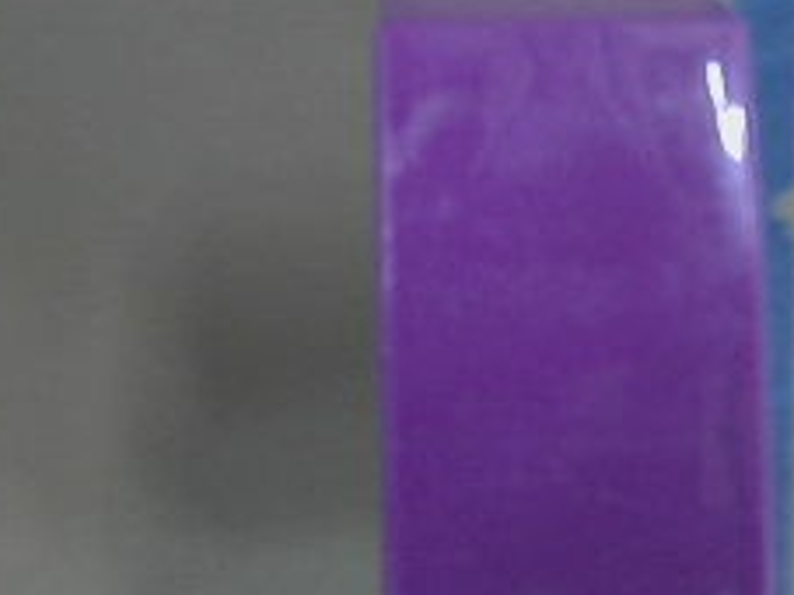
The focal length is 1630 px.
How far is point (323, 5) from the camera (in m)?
0.202
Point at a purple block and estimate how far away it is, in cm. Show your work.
Position in the image: (568, 155)
Edge pixels: (389, 479), (766, 472)
Size in the image = √((766 − 389)² + (479 − 472)²) = 377 px
True size ≈ 3.2 cm
Distance from the camera = focal length × true size ÷ size in the image = 1630 × 3.2 ÷ 377 = 13.8 cm
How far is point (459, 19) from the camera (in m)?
0.139
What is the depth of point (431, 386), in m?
0.134
